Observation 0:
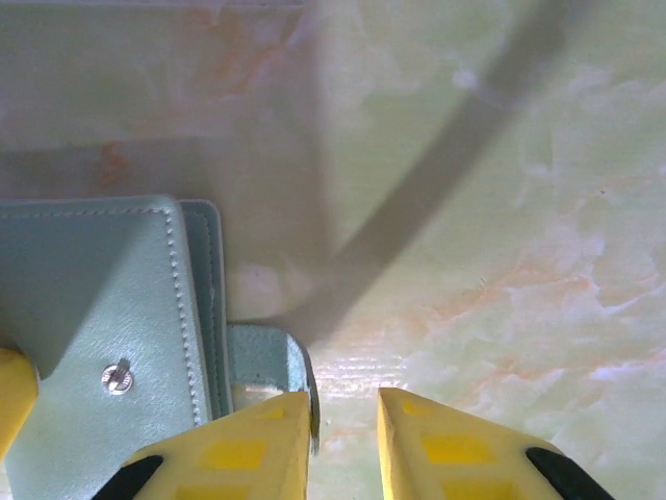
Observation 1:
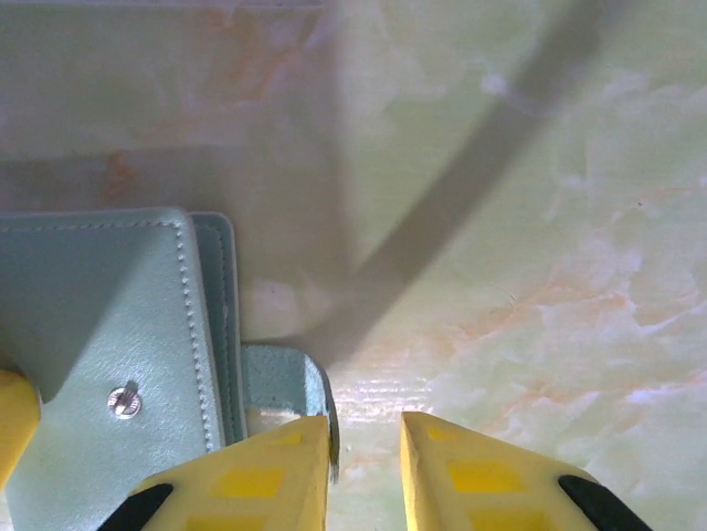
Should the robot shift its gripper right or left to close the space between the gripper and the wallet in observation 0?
left
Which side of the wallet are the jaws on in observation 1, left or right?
right
